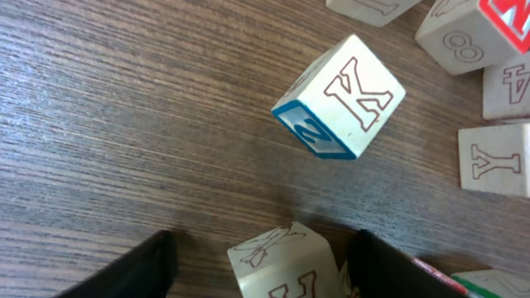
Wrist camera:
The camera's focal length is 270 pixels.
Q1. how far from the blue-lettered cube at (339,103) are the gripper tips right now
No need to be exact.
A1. Around 6 cm.

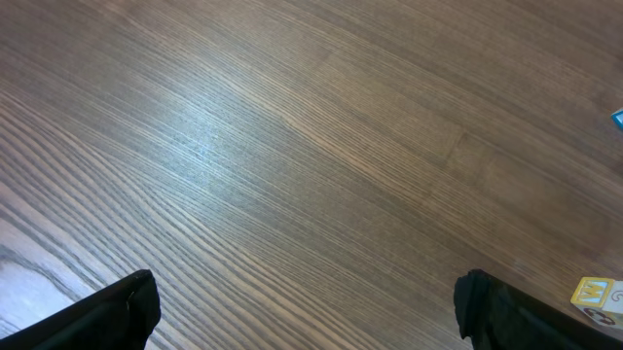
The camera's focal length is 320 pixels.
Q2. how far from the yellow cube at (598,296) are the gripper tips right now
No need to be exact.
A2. Around 32 cm.

